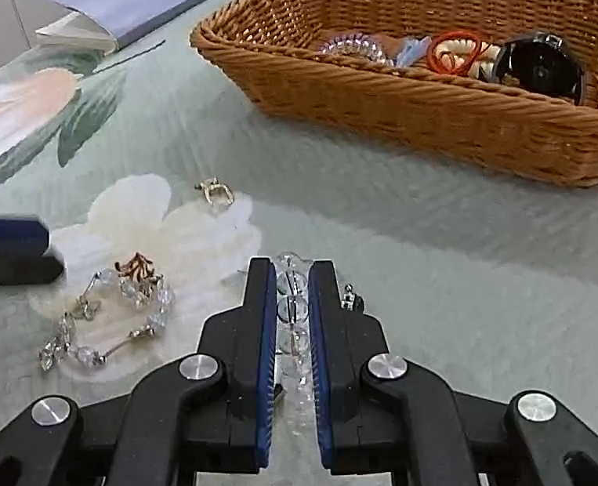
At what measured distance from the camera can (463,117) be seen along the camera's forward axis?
0.730 ft

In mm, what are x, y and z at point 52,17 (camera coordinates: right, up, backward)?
(-698, 602, -1113)

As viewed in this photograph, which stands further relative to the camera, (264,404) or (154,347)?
(154,347)

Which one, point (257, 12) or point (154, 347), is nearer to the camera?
point (154, 347)

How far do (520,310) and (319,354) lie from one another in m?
0.14

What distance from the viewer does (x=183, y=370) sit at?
8.2 centimetres

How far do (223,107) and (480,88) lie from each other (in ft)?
0.62

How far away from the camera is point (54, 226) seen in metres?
0.26

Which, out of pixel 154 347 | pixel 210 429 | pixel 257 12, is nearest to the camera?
pixel 210 429

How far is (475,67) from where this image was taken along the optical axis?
0.27 meters

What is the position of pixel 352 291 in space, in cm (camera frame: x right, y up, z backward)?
(2.3, -2.2, -20.9)

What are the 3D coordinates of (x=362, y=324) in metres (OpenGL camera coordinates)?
(0.013, -0.017, -0.097)

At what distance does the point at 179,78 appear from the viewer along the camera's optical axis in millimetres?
367

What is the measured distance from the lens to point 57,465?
2.38 inches

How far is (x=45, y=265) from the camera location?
20.7 centimetres

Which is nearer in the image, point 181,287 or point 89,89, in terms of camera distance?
point 181,287

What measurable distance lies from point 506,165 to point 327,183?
0.10 m

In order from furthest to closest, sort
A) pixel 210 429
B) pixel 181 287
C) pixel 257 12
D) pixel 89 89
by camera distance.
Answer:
pixel 89 89 → pixel 257 12 → pixel 181 287 → pixel 210 429

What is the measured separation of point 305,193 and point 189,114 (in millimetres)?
123

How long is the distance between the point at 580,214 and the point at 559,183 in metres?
0.02

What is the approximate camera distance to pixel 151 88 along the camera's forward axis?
361 mm

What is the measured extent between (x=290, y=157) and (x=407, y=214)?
8.1 centimetres

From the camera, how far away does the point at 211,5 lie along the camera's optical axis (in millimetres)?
486
